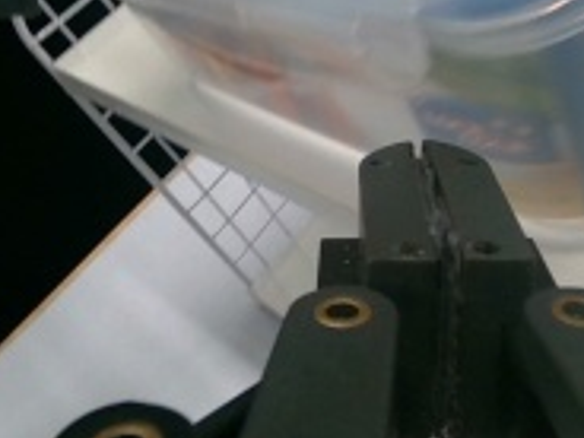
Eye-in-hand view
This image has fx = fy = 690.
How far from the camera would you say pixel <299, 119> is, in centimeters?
Its depth is about 20.3 centimeters.
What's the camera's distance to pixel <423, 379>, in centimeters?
I'd estimate 8.1 centimeters.
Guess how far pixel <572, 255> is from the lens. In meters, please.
The camera is 0.134 meters from pixel <572, 255>.
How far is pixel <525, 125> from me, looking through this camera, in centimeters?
12.3 centimeters or so.
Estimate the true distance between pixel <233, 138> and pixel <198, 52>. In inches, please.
roughly 1.1 inches
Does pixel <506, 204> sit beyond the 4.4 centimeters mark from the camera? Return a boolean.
True
